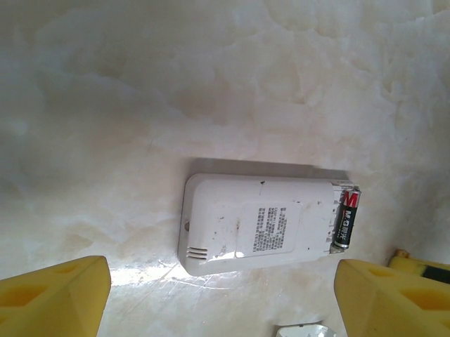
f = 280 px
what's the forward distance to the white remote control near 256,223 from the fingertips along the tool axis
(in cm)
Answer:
5.3
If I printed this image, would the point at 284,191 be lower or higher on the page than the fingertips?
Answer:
higher
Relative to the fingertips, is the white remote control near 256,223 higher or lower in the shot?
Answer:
higher
